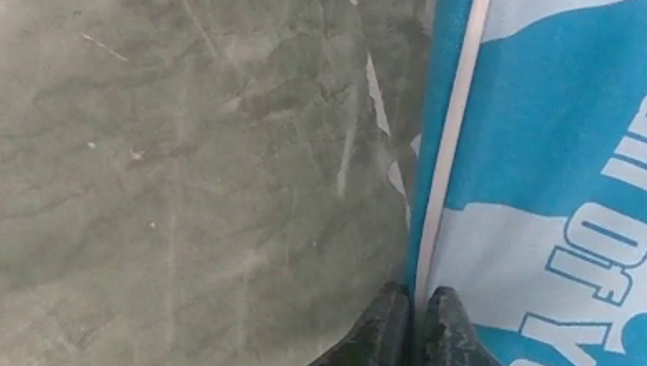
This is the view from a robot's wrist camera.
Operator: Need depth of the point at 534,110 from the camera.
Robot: 5.6 inches.
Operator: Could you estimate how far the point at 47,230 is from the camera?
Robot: 6.0 inches.
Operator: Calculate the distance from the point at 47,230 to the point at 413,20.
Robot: 3.3 inches.
